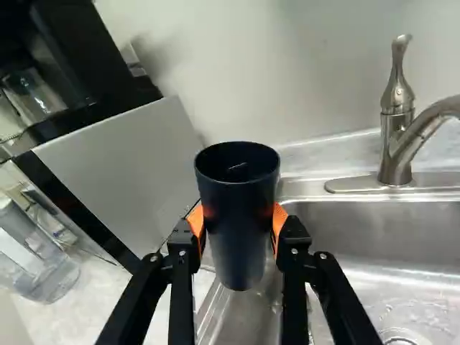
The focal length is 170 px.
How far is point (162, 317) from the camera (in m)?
0.339
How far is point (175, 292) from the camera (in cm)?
9.8
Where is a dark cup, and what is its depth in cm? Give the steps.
Position in the image: (219, 165)
Opposite edges: (237, 141), (237, 290)
Size in pixels = 290 - 141 = 149 px
Physical size ≈ 14.6 cm
Depth = focal length · physical size / size in pixels = 170 · 14.6 / 149 = 16.7 cm
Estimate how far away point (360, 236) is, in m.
0.396
